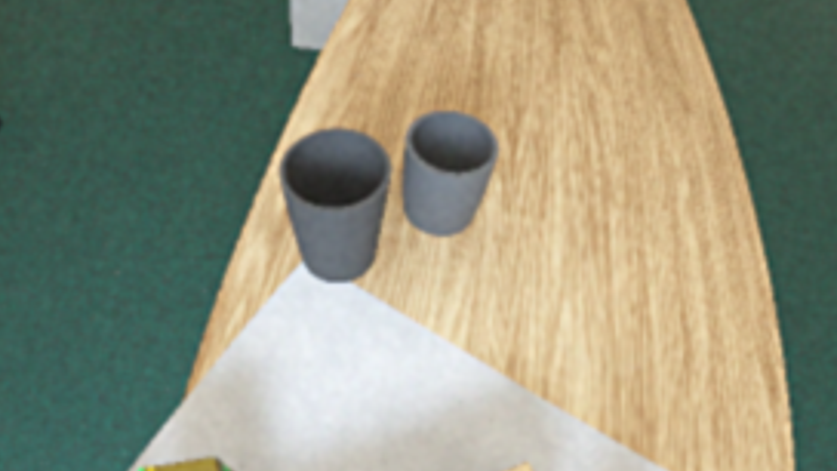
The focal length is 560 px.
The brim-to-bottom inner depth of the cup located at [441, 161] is 0.075 m.
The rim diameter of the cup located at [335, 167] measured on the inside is 0.069 m.
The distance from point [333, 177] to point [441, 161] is 0.105 m.
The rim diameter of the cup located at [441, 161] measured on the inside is 0.064 m.
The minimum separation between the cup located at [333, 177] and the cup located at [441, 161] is 0.025 m.
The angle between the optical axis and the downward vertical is 35°.
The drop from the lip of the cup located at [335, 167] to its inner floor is 0.100 m.
